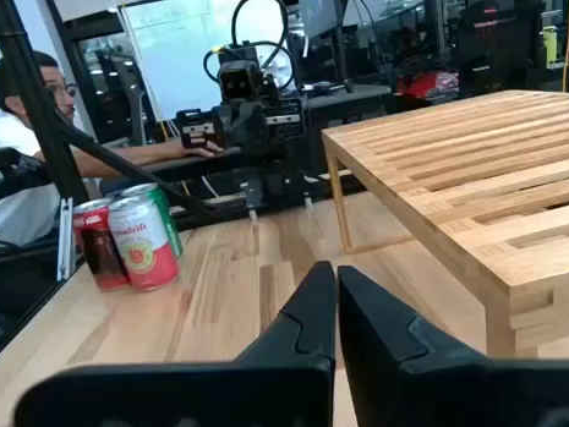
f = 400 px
The camera is separated from the point at (559,63) by 2429 mm.
The Euclidean distance from the point at (83,162) to the point at (457,202) measures 742 mm.
Measured in 3D, the distance from the point at (353,355) to the point at (388,404) is 21 mm.
The point at (388,404) lies at roughly 62 mm from the camera.
The segment joining the point at (365,352) and the point at (278,244) has a length of 549 mm.
